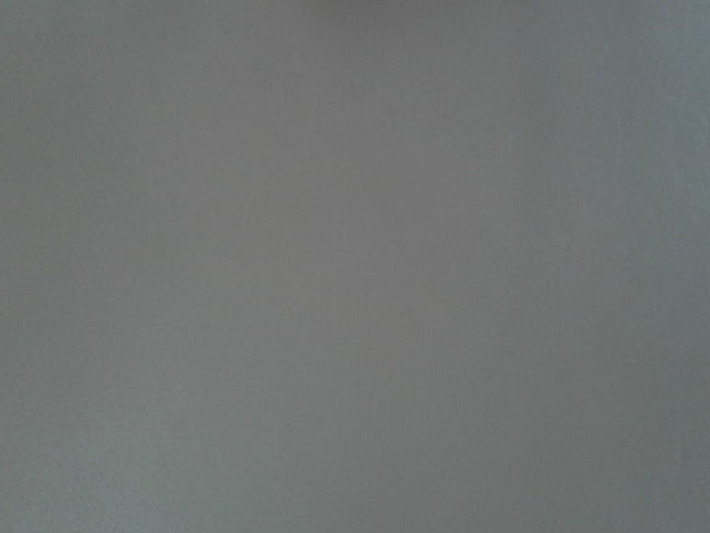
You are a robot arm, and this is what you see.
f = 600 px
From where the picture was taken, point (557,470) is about 0.309 m away.
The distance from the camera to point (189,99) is 0.296 m.
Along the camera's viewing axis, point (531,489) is 0.311 m out.
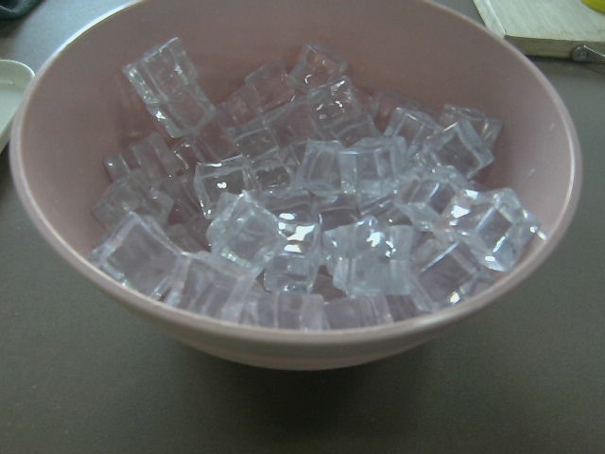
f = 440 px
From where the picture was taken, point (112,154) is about 0.196 m away.
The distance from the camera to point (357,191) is 0.197 m.
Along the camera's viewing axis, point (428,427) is 0.187 m out.
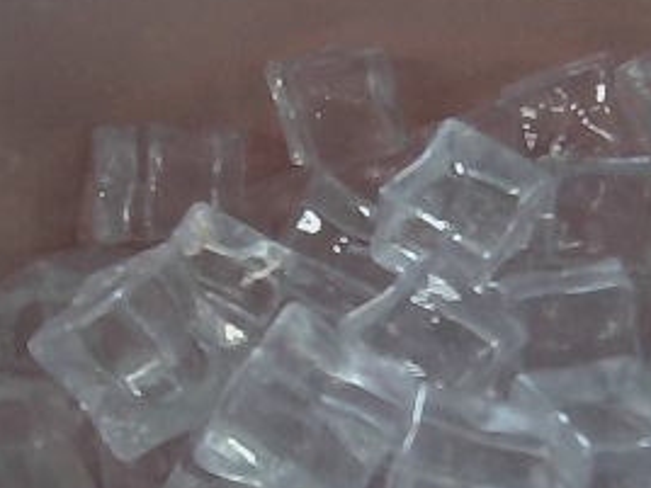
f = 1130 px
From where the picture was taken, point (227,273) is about 0.202 m away.
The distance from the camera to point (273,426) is 0.179 m.
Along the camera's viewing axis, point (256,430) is 0.180 m out.
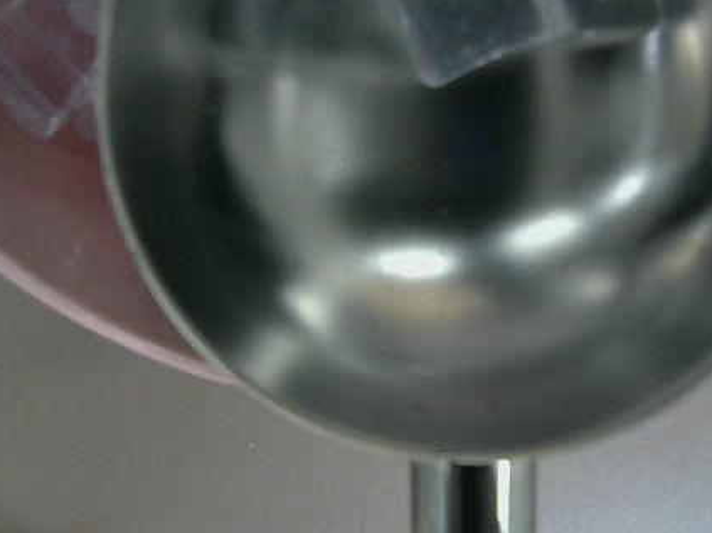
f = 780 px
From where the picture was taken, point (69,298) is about 0.137 m away.
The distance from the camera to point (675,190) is 0.116 m.
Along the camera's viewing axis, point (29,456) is 0.266 m out.
